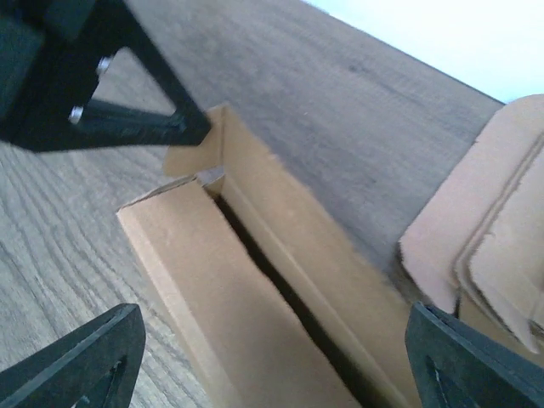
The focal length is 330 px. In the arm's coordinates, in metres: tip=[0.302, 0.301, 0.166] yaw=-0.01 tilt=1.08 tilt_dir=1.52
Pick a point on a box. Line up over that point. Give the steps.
Box: at (233, 320)
Spot straight below the gripper: (263, 366)
Gap right in the picture ≈ -0.014 m
Gap up in the picture ≈ 0.019 m
Picture right, in the arm's axes = (cos(yaw), sin(yaw)) = (cos(-0.01), sin(-0.01)) = (1.000, -0.010)
Picture up, in the arm's axes = (-sin(yaw), cos(yaw)) = (0.010, 1.000)
Move = gap right · picture right + gap up · picture up = -0.014 · (1.000, -0.010) + 0.019 · (0.010, 1.000) = (-0.014, 0.019) m
Target = tip + move = (0.302, 0.301) + (-0.014, 0.019) = (0.288, 0.320) m
Length of the move = √((-0.014)² + 0.019²) = 0.024 m
Lined up before moving (within 0.02 m)? 0.024 ≥ 0.02, so no
